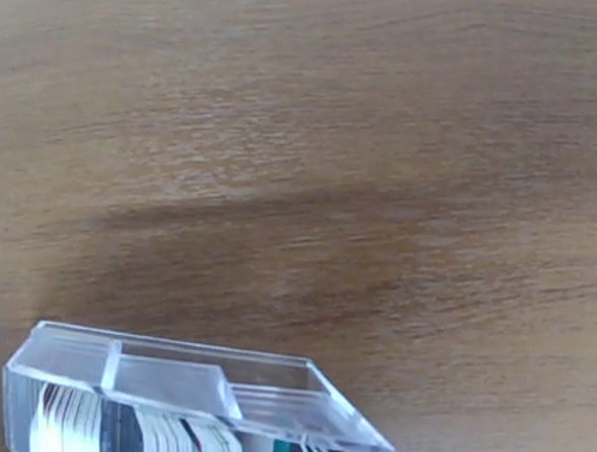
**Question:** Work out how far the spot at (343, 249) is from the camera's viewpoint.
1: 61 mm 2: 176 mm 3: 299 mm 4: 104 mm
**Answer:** 2

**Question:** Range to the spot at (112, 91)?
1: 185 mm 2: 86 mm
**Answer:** 1

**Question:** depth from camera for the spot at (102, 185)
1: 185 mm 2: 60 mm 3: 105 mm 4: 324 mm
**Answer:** 1

